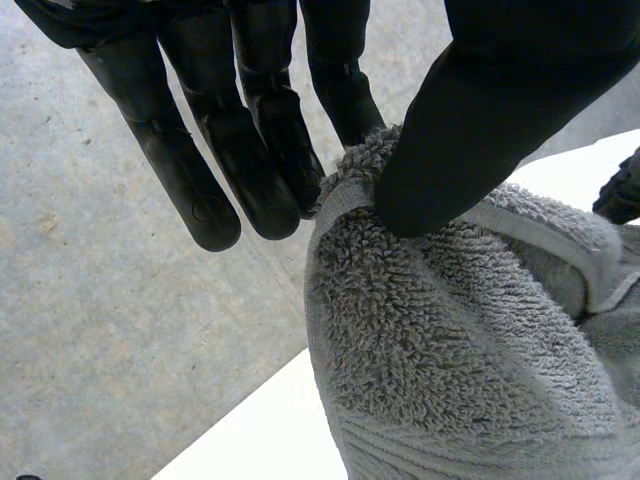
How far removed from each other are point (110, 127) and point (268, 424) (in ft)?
1.691

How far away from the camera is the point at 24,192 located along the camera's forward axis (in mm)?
571

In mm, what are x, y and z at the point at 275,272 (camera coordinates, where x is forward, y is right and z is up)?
(710, -82, -53)

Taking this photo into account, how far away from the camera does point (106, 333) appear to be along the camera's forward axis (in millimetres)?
605

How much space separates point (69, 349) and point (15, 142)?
0.316 metres

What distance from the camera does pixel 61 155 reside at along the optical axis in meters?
0.591

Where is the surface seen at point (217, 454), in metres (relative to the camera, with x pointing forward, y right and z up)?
(0.563, -0.150, -0.305)

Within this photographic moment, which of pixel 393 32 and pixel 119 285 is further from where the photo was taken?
pixel 393 32

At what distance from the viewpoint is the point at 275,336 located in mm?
706

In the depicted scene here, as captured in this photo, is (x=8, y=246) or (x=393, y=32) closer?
(x=8, y=246)

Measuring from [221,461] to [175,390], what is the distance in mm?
154

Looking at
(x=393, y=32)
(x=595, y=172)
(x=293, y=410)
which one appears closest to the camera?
(x=293, y=410)

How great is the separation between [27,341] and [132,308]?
144mm

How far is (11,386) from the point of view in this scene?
557 mm

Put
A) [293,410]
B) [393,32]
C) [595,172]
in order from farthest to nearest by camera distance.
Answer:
[393,32] > [595,172] > [293,410]

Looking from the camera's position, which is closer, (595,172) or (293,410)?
(293,410)

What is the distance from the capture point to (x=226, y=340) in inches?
26.50

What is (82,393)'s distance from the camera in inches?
23.20

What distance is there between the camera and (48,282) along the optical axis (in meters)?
0.578

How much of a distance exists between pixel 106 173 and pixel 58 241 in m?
0.125

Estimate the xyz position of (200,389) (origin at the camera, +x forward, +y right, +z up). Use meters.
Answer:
(0.654, -0.202, -0.245)

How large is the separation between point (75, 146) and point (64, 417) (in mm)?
409

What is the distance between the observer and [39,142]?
58.0 cm
